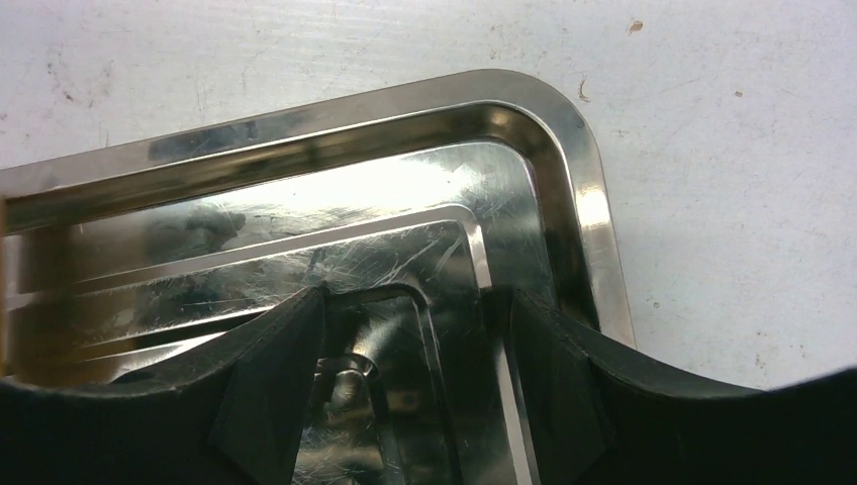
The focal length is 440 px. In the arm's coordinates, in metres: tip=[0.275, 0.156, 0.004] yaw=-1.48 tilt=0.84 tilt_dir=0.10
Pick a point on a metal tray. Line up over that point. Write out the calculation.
Metal tray: pixel (420, 186)
Going straight down, the gripper lands at: (416, 295)
Error right in the image ≈ 0.001 m
Error up in the image ≈ 0.037 m
Image right, in the arm's axes = (cos(yaw), sin(yaw)) = (cos(-1.48), sin(-1.48)) = (0.091, -0.996)
Image up, in the arm's axes = (-sin(yaw), cos(yaw)) = (0.996, 0.091)
Move = error right × image right + error up × image up = 0.001 × (0.091, -0.996) + 0.037 × (0.996, 0.091) = (0.037, 0.002) m
New position = tip + move = (0.275, 0.156) + (0.037, 0.002) = (0.312, 0.158) m
Length of the move = √(0.037² + 0.002²) = 0.037 m
Lined up before the move (within 0.02 m)? 0.037 ≥ 0.02, so no
